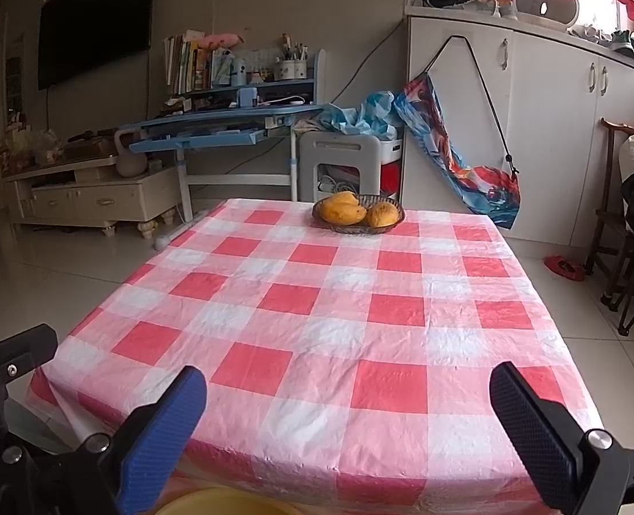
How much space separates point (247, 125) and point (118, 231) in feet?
3.528

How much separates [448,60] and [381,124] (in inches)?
14.41

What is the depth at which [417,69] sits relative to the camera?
1.136 meters

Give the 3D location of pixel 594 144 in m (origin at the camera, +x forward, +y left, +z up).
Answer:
(1.043, -1.111, 0.480)

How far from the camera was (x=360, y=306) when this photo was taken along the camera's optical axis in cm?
35.4

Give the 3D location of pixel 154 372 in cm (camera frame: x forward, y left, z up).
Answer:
(26.3, 14.0, -9.5)

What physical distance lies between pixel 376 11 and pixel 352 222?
49.98 inches

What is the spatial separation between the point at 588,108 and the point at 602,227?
513 millimetres

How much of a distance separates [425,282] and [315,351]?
6.64 inches

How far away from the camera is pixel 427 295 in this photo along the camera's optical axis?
36.7cm

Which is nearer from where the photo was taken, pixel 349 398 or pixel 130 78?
pixel 349 398

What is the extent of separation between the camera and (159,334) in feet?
1.022

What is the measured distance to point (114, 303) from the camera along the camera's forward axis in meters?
0.353

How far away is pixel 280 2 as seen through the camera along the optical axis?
132.1cm

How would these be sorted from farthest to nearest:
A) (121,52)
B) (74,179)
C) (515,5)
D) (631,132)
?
(74,179), (121,52), (515,5), (631,132)

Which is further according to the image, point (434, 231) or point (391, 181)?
point (391, 181)

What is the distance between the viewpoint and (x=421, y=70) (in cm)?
113.4

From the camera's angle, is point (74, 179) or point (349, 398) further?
point (74, 179)

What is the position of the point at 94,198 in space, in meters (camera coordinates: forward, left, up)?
(1.587, 1.195, 0.320)

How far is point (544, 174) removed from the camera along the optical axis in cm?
116.5

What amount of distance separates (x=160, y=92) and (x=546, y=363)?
2.025 m

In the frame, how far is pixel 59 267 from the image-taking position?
4.545 ft

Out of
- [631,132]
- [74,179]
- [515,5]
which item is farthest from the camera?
[74,179]
